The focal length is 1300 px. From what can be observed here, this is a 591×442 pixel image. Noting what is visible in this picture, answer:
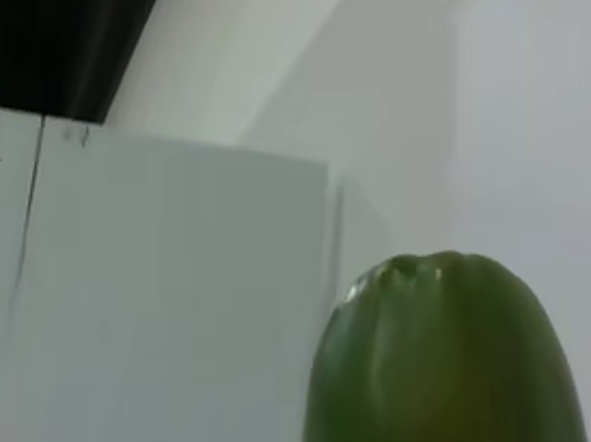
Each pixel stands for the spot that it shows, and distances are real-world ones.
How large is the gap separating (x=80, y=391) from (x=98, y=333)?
0.254 feet

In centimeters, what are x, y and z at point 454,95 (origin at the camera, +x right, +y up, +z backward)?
(15.1, 12.0, -128.6)

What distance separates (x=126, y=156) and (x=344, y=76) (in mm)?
298

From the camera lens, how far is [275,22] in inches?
82.44

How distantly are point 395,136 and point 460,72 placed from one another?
0.17 meters

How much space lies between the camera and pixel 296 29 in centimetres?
195.9

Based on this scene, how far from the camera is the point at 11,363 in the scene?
5.104 ft

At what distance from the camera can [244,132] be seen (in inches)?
84.37

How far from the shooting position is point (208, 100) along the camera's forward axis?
2.51m

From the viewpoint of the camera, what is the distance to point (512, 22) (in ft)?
3.88

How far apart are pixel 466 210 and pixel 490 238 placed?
70mm

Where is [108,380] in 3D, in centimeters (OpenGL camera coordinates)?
(-22.6, -19.5, -157.0)

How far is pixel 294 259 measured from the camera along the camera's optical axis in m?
1.68

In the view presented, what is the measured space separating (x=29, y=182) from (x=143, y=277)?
0.19 meters

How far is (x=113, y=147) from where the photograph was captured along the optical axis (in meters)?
1.70

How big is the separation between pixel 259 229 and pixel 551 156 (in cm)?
69.1

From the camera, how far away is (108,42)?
4.18 m

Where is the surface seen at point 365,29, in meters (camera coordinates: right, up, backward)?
(0.084, 0.234, -1.621)
